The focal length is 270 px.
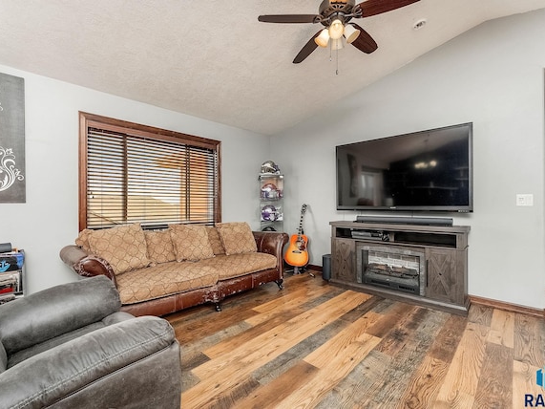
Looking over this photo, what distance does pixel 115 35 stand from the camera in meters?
2.20

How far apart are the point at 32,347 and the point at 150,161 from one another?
245cm

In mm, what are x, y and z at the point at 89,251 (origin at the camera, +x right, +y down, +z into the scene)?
(-1689, 433, 2395)

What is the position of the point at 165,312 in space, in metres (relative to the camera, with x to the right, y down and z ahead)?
(-0.97, 0.97, 2.38)

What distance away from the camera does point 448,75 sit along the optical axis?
10.7 ft

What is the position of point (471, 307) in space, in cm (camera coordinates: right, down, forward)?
(212, 110, 297)

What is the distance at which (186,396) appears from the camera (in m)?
1.53

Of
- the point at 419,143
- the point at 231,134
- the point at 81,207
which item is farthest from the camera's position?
the point at 231,134

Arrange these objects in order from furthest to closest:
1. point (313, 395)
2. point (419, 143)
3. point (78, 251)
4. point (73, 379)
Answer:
point (419, 143) > point (78, 251) > point (313, 395) > point (73, 379)

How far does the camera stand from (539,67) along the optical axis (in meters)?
2.75

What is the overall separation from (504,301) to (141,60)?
440 cm

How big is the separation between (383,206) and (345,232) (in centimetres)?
58

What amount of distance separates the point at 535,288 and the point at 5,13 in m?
5.09

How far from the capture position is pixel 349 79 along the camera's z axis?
11.8ft

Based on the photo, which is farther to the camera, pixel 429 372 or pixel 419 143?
pixel 419 143

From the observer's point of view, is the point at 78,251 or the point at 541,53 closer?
the point at 78,251

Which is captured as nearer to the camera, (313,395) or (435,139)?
(313,395)

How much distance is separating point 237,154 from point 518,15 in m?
3.62

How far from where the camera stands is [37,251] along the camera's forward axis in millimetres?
2449

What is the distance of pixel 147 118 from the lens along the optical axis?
3243 mm

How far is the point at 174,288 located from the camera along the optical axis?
2.43 meters

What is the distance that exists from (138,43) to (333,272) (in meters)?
3.37

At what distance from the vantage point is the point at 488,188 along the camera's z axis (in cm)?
300
